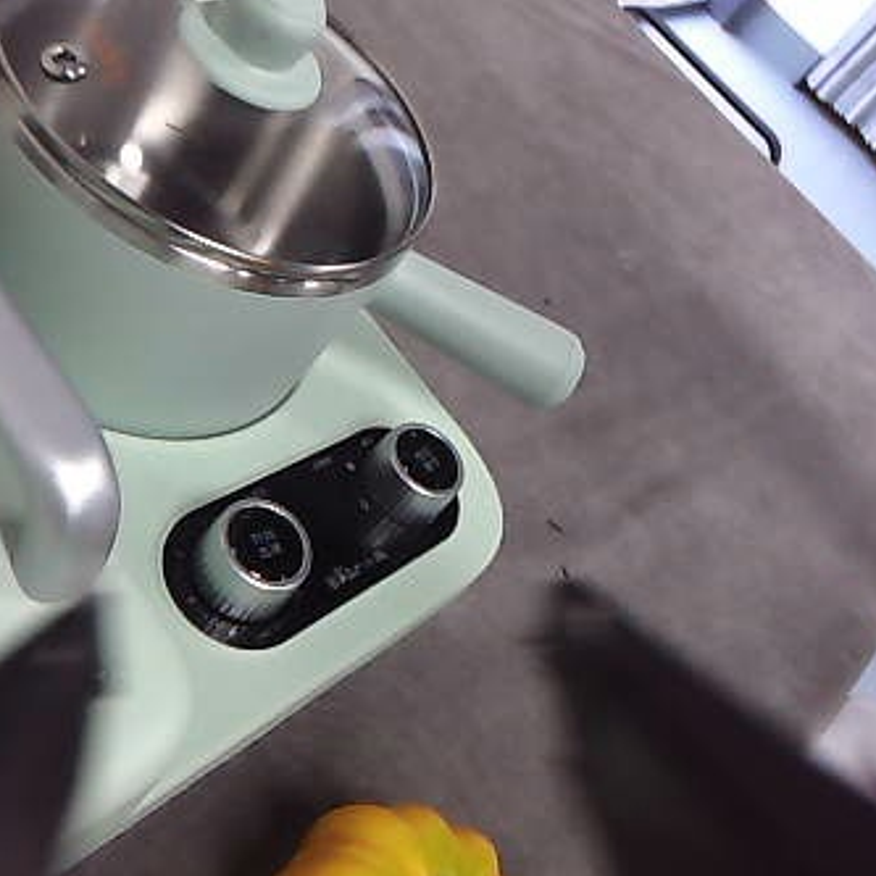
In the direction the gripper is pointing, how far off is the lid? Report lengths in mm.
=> 260 mm.
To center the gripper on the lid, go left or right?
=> Left.
